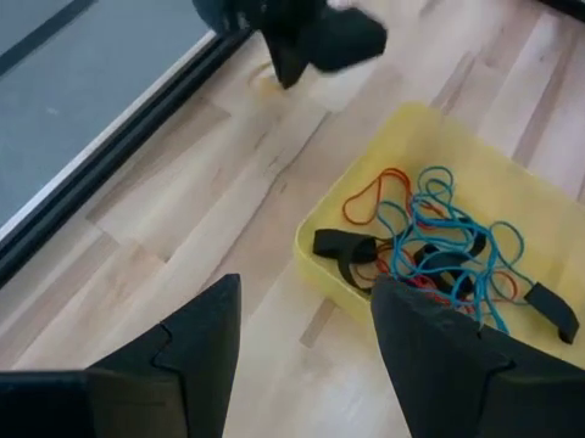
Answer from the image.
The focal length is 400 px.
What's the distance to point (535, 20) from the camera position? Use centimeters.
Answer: About 52.1 centimeters.
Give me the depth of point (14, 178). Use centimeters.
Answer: About 121.4 centimeters.
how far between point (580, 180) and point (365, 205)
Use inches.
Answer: About 9.5 inches.
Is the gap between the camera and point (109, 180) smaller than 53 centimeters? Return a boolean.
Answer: True
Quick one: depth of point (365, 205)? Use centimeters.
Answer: About 38.3 centimeters.
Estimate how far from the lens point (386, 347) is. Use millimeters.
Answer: About 95 millimeters.
